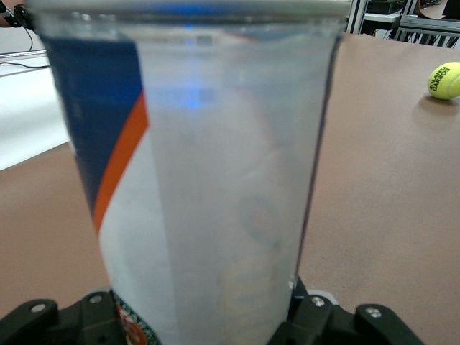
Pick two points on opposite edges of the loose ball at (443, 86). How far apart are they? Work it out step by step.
Physical span ≈ 6.7 cm
Edges: (443, 63), (443, 100)
Span in pixels = 100 - 63 = 37 px
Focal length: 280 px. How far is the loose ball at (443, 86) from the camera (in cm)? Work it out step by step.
Distance = focal length × physical span / span in pixels = 280 × 6.7 / 37 = 50.7 cm
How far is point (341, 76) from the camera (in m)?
0.652
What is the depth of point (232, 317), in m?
0.094
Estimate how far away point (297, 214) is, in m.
0.144
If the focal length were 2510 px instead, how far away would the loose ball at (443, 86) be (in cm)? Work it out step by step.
Distance = focal length × physical span / span in pixels = 2510 × 6.7 / 37 = 454.5 cm
